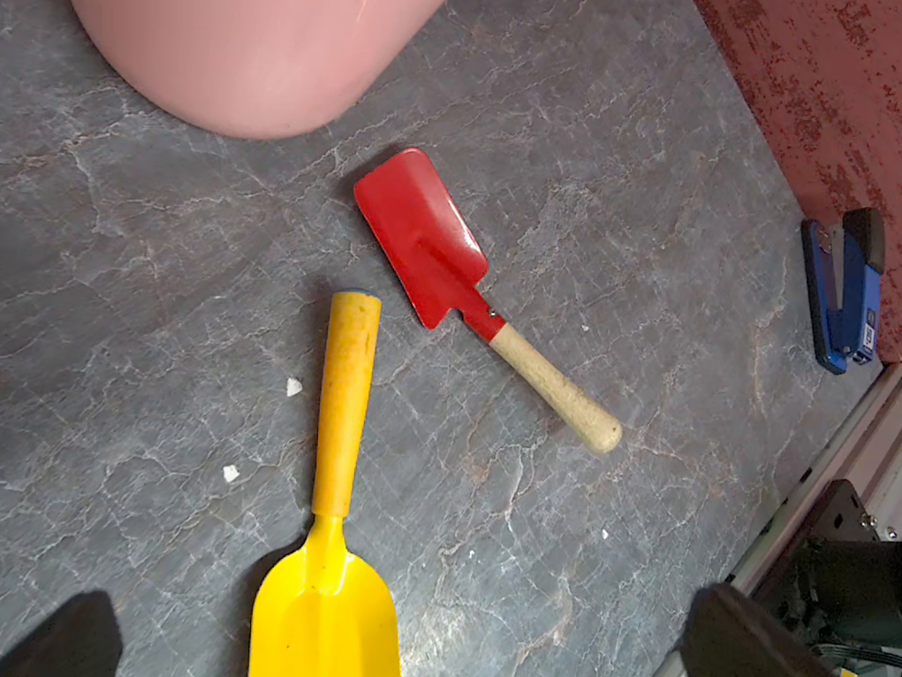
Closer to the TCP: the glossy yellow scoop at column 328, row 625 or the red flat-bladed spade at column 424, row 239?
The glossy yellow scoop.

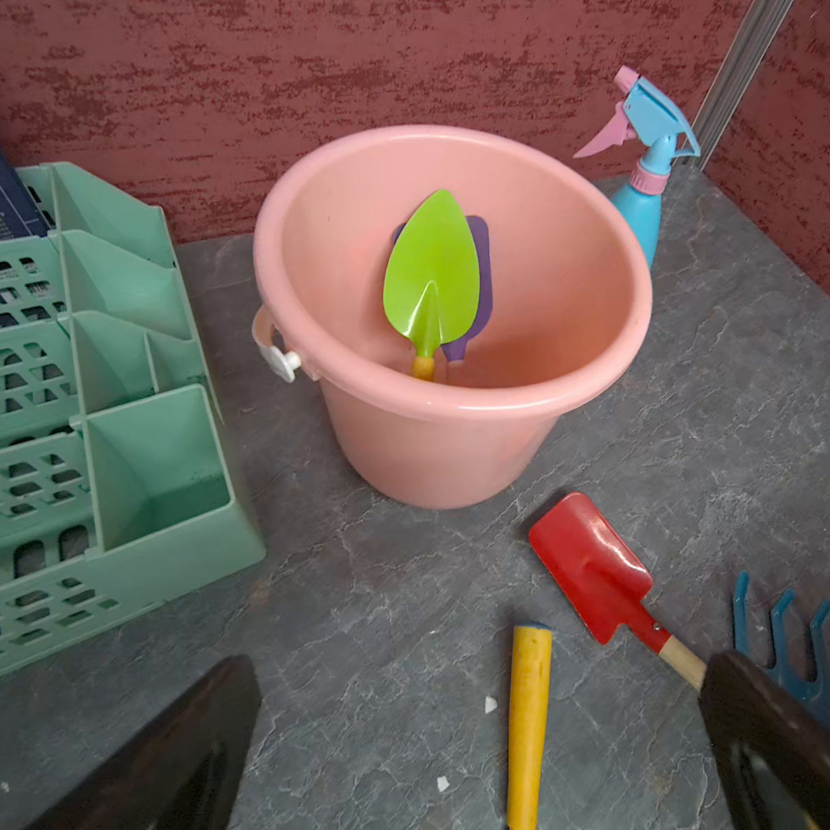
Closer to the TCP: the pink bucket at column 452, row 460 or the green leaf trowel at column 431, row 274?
The pink bucket.

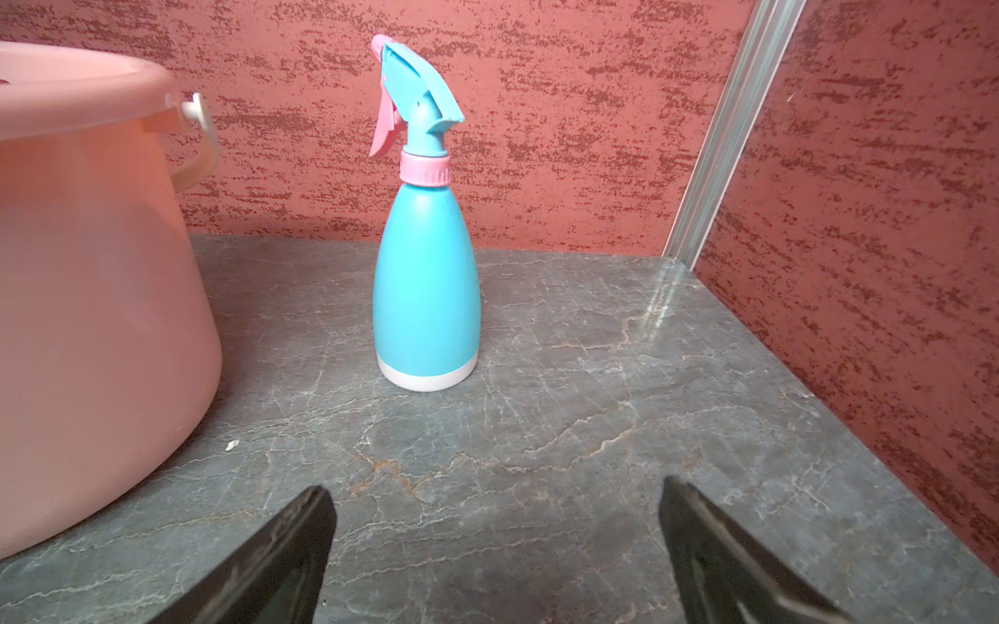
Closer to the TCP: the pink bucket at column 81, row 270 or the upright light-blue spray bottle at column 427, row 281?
The upright light-blue spray bottle.

